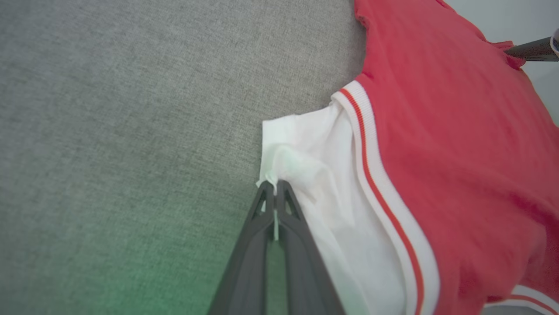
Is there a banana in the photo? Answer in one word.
No
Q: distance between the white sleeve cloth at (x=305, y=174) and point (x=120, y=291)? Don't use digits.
Nine centimetres
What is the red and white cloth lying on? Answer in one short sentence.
It is lying on a grey surface.
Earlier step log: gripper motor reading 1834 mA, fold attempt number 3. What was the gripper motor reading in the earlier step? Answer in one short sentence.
The gripper motor reading was 1834 mA.
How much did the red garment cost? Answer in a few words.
Can't tell from the photo.
